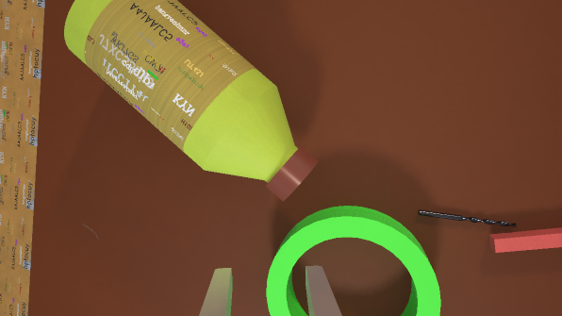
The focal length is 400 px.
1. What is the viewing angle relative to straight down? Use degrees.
13 deg
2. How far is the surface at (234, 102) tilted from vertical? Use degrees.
62 deg
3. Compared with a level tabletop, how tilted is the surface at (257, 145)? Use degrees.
34 deg
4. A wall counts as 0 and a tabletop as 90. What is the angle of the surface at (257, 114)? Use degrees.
43 deg
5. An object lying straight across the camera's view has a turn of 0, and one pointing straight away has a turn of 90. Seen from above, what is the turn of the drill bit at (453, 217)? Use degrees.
5 deg
